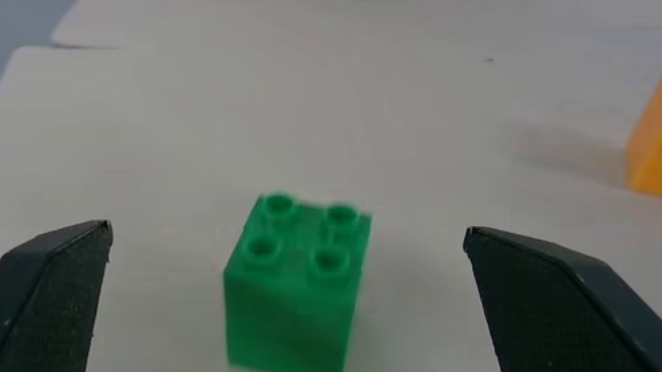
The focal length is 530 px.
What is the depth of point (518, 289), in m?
0.085
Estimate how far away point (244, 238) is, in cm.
13.7
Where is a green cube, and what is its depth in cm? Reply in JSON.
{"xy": [298, 287], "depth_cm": 12.6}
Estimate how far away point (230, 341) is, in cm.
14.0
